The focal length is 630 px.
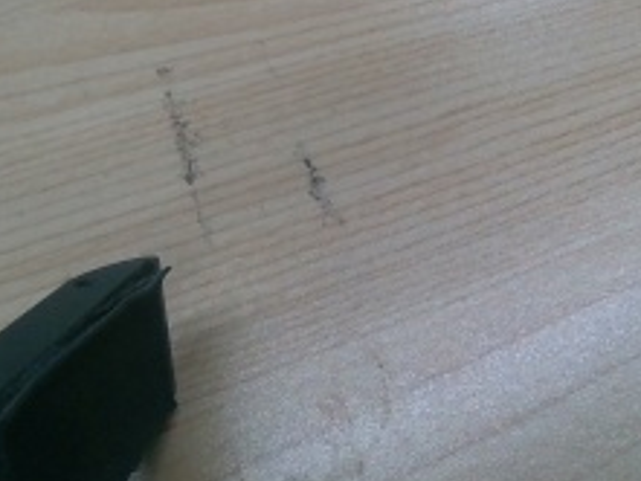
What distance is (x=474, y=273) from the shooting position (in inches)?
4.08

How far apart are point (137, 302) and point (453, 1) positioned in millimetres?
94

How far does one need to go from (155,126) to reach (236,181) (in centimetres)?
2.1

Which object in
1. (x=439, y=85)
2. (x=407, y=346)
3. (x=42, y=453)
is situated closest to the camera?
(x=42, y=453)

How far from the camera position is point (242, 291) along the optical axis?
0.108 m

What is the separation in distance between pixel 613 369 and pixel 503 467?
24 millimetres

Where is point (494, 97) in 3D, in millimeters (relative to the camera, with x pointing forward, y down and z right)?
(120, -28, 34)

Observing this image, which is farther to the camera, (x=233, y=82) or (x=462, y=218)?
(x=233, y=82)

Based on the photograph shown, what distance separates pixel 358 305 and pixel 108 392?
43 millimetres

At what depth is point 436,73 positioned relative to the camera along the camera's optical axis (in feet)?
0.408

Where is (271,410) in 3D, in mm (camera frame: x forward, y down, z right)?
(98, 26, -7)

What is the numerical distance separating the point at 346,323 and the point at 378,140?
1.43 inches

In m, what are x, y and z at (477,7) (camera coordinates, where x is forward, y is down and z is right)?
(0.131, -0.050, 0.033)

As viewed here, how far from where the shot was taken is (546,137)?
4.50 inches

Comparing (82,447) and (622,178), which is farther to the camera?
(622,178)

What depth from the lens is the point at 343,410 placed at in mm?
96

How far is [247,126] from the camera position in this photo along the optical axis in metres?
0.124

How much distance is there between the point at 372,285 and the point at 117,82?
0.068m

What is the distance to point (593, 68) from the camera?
0.120 m

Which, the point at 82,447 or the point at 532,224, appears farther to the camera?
the point at 532,224

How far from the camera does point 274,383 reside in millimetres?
100

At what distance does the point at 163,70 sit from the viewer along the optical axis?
0.434ft

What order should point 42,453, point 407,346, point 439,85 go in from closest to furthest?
1. point 42,453
2. point 407,346
3. point 439,85
